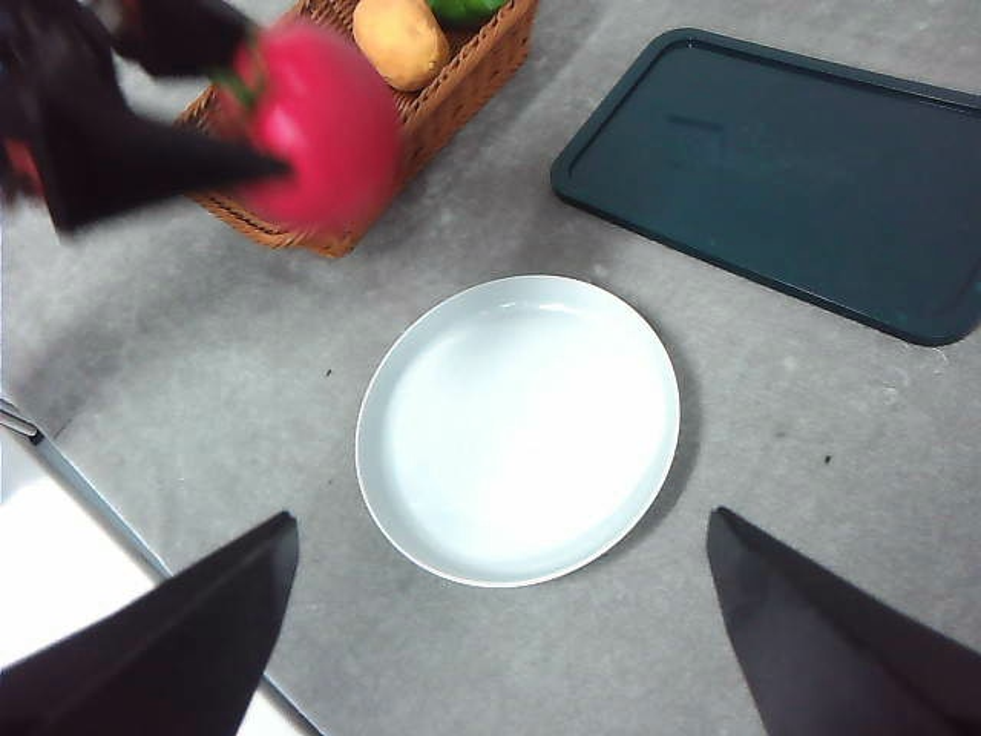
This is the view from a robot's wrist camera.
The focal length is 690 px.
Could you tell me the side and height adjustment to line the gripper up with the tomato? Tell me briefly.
Adjust 0.068m to the left and 0.063m up.

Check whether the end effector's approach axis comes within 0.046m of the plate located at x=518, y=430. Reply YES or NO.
NO

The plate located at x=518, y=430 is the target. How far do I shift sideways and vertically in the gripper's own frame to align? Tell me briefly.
Go 0.009m to the right and 0.104m down.

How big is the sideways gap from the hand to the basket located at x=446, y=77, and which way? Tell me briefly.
0.038m to the left, more or less.

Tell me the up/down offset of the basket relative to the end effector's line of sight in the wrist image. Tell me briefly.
Moving 0.084m up aligns it.

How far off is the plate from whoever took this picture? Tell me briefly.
About 0.393m.

